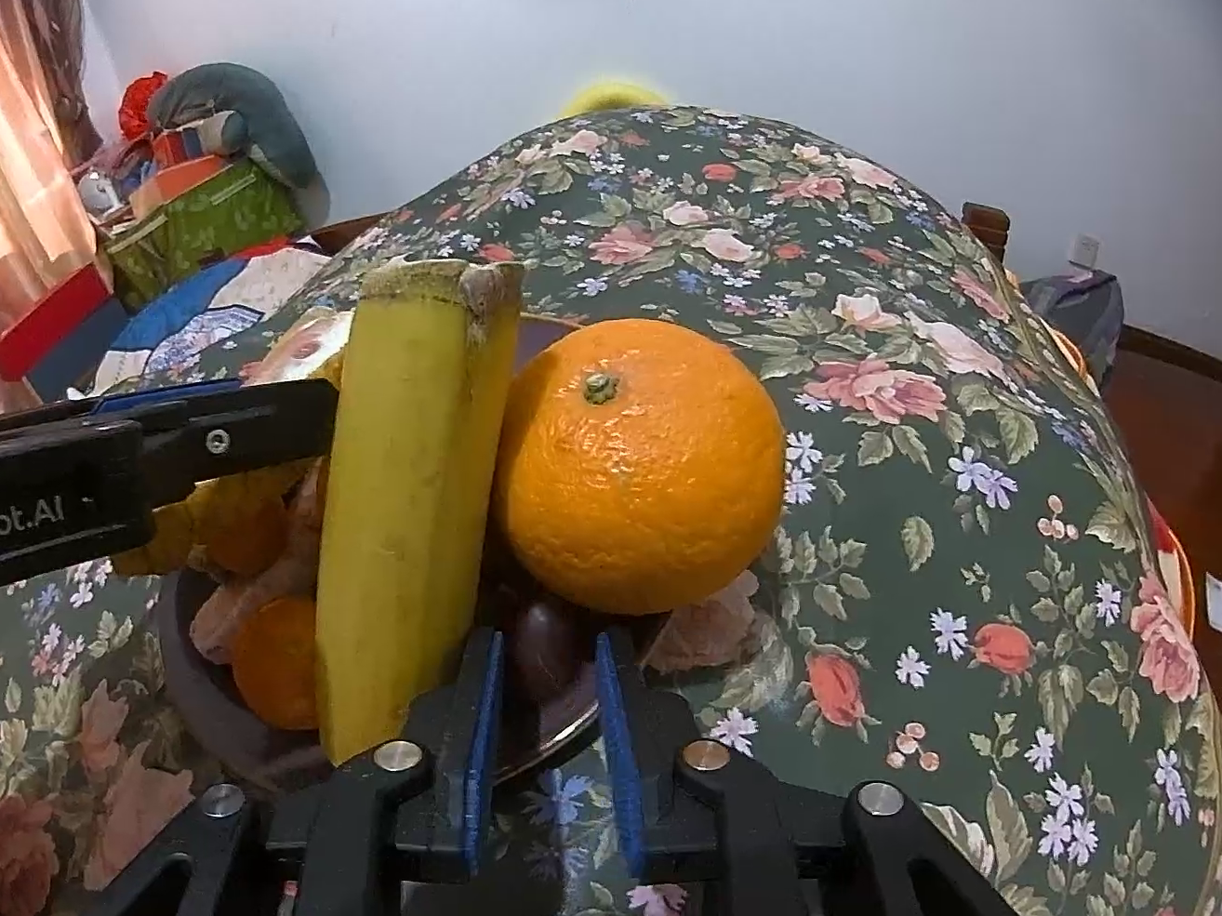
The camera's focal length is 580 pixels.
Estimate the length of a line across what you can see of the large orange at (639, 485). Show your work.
Actual size ≈ 6.1 cm
Endpoints: (629, 615), (653, 320)
Size in the image = √((653 − 629)² + (615 − 320)²) = 296 px
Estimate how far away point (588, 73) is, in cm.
103.9
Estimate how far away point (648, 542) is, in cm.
10.2
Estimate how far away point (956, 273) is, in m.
0.302
